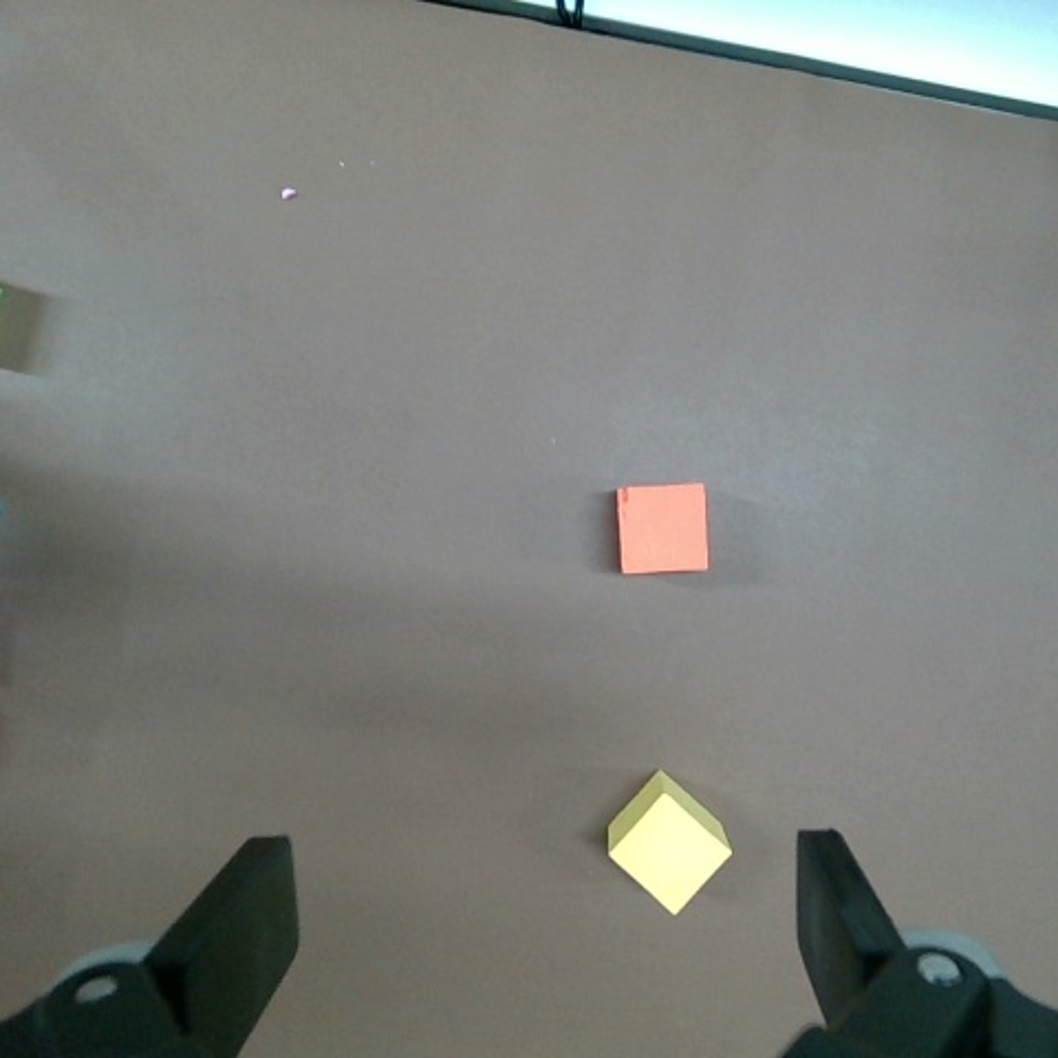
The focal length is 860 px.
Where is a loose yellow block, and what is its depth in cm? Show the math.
Location: (666, 843)
Endpoints: (626, 805), (708, 879)
Span in pixels = sqrt((708 - 626)^2 + (879 - 805)^2) = 110 px
True span: about 7.6 cm
Distance from the camera = focal length * true span / span in pixels = 860 * 7.6 / 110 = 59.4 cm
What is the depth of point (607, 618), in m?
0.644
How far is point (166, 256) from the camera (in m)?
0.637
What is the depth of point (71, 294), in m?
0.637
